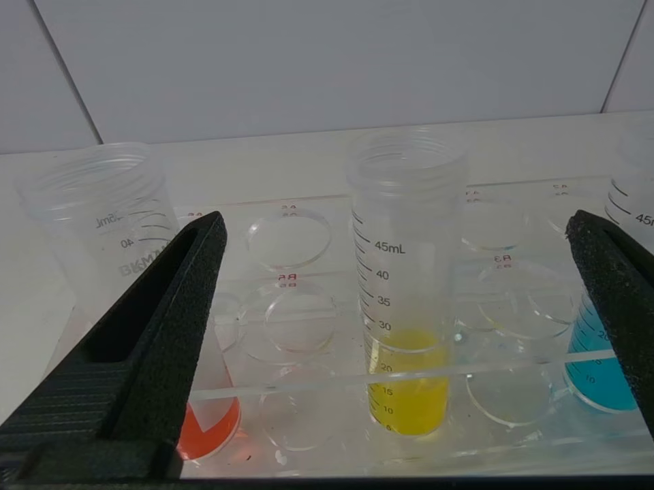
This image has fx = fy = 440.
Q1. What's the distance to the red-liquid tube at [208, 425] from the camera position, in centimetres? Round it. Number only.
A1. 17

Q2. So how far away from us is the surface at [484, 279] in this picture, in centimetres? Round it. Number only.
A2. 23

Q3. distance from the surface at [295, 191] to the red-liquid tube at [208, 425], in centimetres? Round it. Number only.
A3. 17

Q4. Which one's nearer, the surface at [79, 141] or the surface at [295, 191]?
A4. surface at [295, 191]

